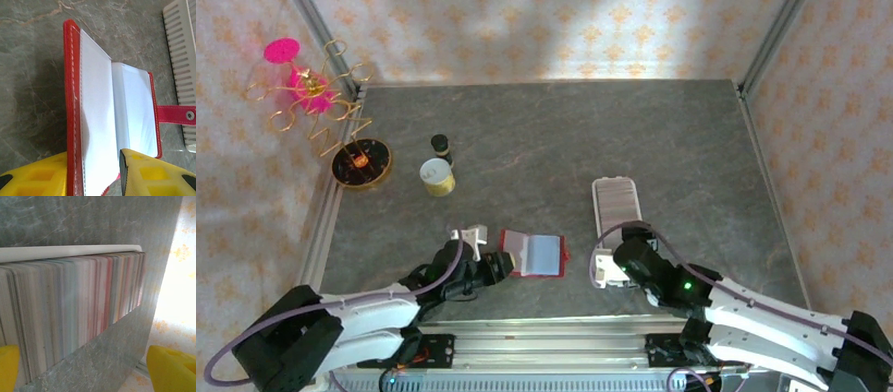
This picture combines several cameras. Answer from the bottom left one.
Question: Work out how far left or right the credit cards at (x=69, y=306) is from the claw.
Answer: Left by 1.1 cm

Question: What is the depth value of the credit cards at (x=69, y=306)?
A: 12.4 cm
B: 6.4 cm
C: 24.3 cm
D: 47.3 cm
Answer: A: 12.4 cm

